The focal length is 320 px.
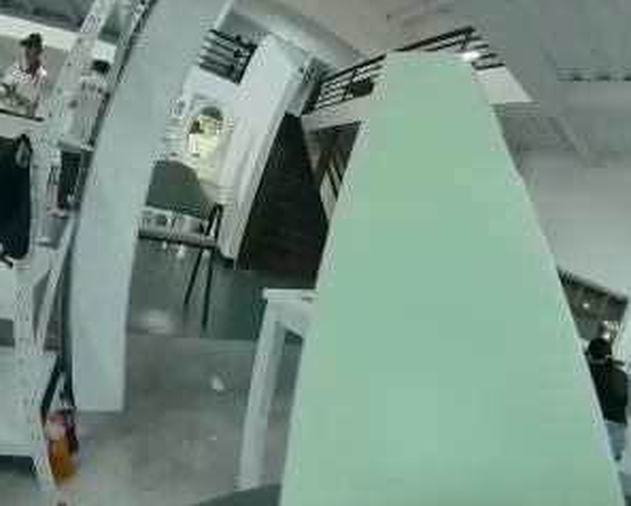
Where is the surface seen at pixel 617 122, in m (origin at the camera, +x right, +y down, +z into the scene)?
(2.593, -1.411, 2.066)

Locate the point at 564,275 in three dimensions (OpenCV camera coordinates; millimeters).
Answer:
(2151, 123, 2259)

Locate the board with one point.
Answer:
(449, 417)

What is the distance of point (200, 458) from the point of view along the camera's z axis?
1.20 m

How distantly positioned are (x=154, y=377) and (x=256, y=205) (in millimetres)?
2149

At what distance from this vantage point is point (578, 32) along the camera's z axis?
1565 millimetres

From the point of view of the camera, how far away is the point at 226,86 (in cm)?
628.5

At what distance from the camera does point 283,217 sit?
14.520 ft

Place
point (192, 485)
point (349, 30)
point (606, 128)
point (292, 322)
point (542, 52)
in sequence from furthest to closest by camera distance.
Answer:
1. point (349, 30)
2. point (606, 128)
3. point (542, 52)
4. point (192, 485)
5. point (292, 322)

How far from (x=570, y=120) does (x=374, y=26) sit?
20.957ft

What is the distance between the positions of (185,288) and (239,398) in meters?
1.02

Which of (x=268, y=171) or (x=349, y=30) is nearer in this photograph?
(x=268, y=171)

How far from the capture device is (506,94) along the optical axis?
101.35 inches

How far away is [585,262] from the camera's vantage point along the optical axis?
8.409 feet

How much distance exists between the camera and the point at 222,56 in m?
6.68

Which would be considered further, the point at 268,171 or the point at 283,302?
the point at 268,171

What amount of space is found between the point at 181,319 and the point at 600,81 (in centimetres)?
335.2

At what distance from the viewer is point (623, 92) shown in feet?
5.30
